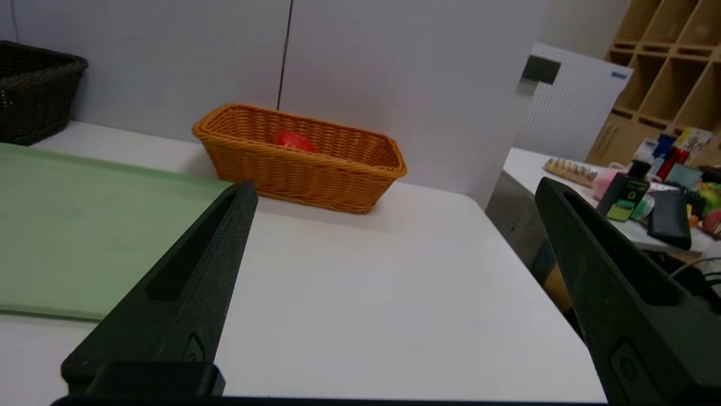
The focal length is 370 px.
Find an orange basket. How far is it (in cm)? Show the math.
Location: (336, 178)
Edges: (197, 138), (394, 180)
Size in the image = √((394 - 197)² + (180 - 138)²) = 201 px
Physical size ≈ 25.5 cm
Depth = focal length · physical size / size in the image = 370 · 25.5 / 201 = 46.9 cm
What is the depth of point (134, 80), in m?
0.597
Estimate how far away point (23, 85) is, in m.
0.442
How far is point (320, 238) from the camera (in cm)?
46.1
